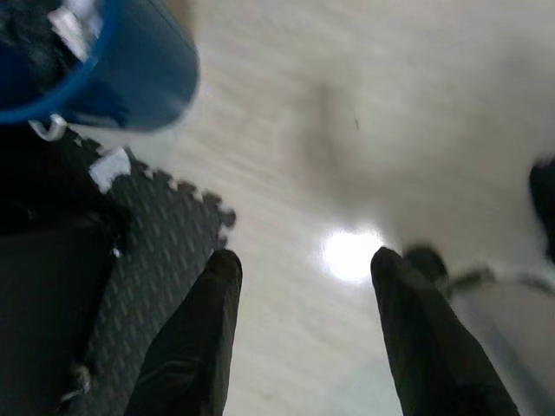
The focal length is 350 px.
Give me the range from the camera to the foam mat located at column 157, row 261.
61.0 cm
Less than 90 cm between the lens and the spot at column 239, row 169?
Yes
How far from the camera would you say the spot at column 340, row 316 is?
59.5 cm
